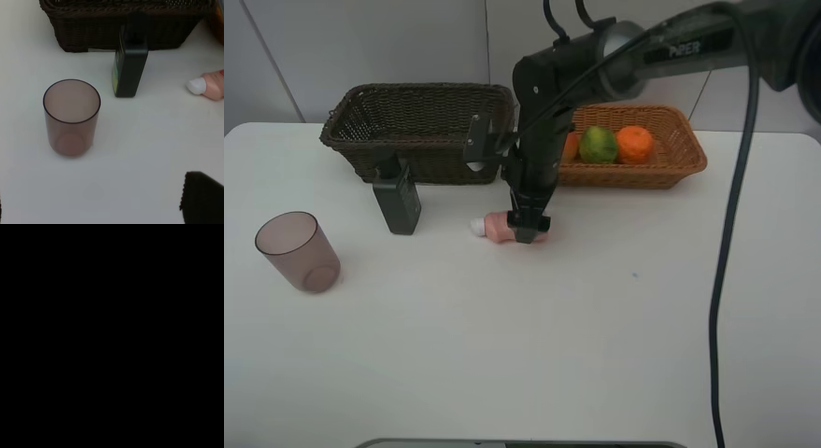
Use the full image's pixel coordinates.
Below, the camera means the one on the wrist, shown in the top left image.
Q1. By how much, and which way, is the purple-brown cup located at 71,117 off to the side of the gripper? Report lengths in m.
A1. For the purple-brown cup located at 71,117: 0.018 metres left.

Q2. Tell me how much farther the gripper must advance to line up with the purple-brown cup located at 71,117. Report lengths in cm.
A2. I'd say 27.7 centimetres.

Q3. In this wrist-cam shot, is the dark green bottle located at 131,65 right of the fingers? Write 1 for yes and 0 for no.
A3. 1

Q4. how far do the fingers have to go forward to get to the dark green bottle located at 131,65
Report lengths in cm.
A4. The dark green bottle located at 131,65: 33.2 centimetres.

